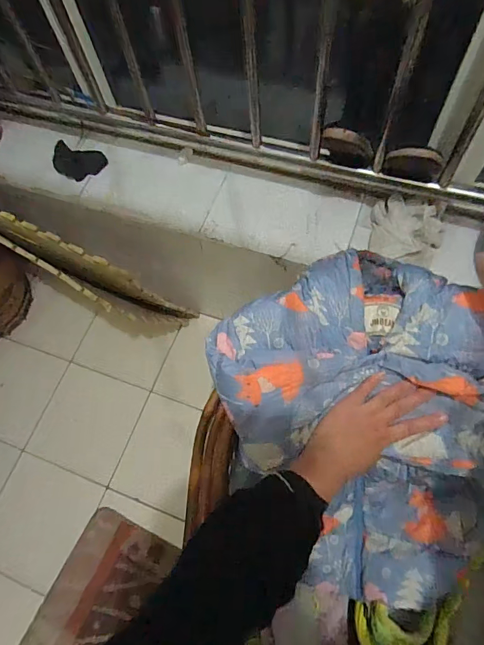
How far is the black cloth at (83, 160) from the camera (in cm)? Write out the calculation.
Edges: (53, 149), (107, 165)
True size ≈ 14.0 cm
Size in the image = sqrt((107 - 53)^2 + (165 - 149)^2) = 56 px
Focal length ≈ 410 px
Depth = focal length * true size / size in the image = 410 * 14.0 / 56 = 102.5 cm
